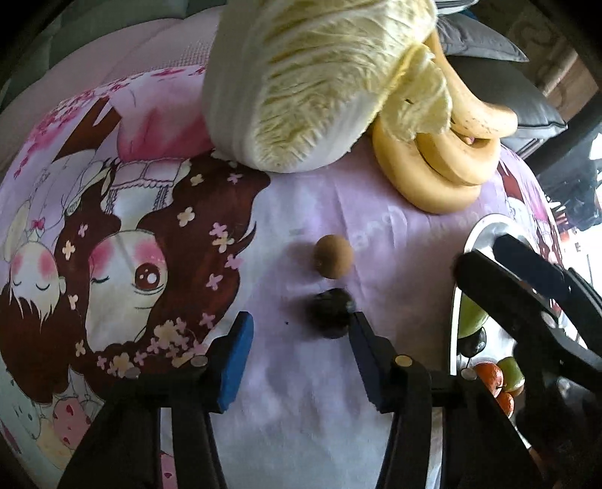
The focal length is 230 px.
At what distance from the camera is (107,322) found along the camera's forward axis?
0.11 m

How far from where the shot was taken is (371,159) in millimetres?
182

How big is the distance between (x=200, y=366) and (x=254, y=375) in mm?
59

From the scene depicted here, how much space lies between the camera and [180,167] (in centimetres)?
15.2

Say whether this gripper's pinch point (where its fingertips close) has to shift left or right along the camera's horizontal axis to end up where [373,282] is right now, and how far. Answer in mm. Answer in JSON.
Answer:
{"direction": "right", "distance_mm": 51}

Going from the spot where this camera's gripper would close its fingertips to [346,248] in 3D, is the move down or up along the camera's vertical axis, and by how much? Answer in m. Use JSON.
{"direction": "up", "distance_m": 0.041}

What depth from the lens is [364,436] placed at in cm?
11.9

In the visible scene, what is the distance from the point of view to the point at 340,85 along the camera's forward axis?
3.14 inches

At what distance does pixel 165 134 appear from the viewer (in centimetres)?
16.0

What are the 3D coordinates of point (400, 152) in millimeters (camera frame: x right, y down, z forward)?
(72, -76, 141)

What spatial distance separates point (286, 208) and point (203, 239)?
0.198 ft

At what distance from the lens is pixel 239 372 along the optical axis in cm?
9.0

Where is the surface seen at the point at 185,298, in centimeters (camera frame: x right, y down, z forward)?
(-7.2, 2.5, 13.1)

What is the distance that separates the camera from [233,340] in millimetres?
93

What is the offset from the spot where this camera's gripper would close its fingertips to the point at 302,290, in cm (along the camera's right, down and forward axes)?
(0.2, -1.5, 1.4)

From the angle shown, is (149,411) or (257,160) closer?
(149,411)

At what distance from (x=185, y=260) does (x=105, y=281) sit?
6.7 centimetres

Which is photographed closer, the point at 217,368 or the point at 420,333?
the point at 217,368

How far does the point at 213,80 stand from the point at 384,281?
166mm

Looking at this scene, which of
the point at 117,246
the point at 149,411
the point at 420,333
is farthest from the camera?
the point at 420,333

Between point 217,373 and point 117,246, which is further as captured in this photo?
point 117,246

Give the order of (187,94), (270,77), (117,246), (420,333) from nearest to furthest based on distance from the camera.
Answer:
1. (270,77)
2. (117,246)
3. (420,333)
4. (187,94)

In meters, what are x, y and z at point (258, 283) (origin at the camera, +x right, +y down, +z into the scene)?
(-0.026, 0.015, 0.141)

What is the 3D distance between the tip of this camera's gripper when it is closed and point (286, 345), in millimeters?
20

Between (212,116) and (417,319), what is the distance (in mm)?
194

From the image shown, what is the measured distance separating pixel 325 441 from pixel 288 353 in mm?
68

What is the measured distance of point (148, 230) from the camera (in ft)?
0.45
